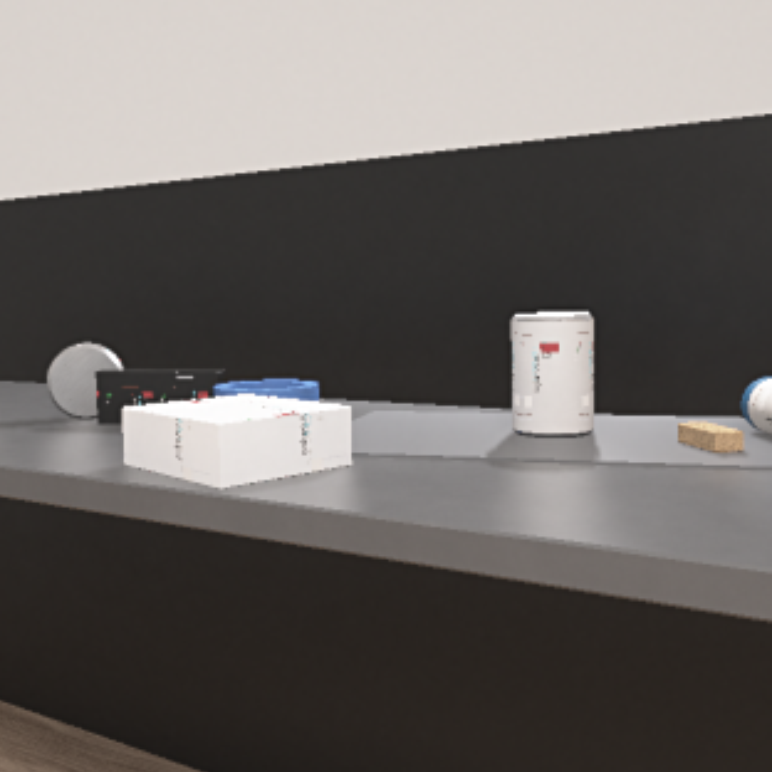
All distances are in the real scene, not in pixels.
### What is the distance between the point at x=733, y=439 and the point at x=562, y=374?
15.2 cm.

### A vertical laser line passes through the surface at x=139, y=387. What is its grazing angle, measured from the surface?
0°.

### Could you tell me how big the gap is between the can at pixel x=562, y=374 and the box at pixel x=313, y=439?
19.0 cm.

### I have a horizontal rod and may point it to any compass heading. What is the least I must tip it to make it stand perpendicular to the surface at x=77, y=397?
0°.

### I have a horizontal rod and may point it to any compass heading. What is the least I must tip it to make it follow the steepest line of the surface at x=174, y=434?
90°.

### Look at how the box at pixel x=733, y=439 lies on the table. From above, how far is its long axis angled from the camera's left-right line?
78°.

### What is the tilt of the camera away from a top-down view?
84°.

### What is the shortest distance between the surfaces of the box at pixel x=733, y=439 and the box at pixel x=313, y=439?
28.7 cm.

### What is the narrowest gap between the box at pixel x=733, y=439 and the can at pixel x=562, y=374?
7.7 cm.

